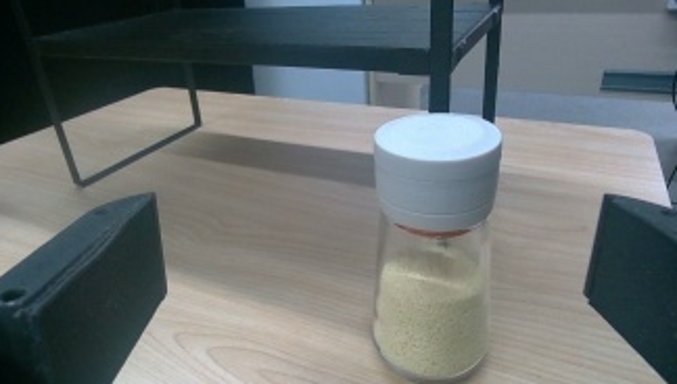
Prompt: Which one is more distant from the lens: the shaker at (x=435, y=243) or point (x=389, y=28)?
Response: point (x=389, y=28)

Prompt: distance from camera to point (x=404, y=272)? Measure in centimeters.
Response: 24.2 centimeters

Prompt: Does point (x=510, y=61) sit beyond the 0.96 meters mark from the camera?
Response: yes

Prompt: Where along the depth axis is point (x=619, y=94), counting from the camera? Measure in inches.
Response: 65.4 inches

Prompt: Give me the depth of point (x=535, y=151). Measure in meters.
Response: 0.569 meters

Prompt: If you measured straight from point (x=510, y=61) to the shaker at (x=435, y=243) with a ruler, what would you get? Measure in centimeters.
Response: 170.9 centimeters

